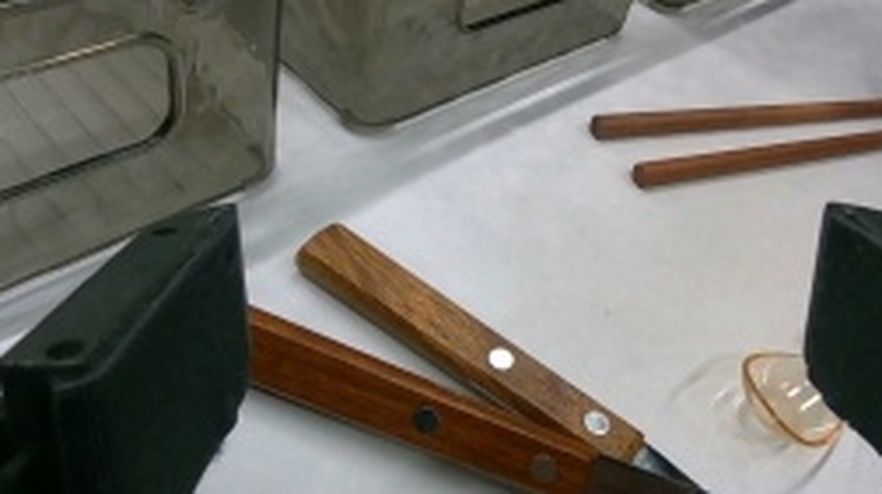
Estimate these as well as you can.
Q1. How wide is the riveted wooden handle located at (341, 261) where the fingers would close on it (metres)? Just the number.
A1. 0.014

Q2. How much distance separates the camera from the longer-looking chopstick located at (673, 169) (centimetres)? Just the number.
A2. 26.4

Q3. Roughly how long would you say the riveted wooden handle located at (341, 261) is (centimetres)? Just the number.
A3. 9.6

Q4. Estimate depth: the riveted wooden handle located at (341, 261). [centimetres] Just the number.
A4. 19.8

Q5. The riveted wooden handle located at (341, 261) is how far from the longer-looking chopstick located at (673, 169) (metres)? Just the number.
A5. 0.126

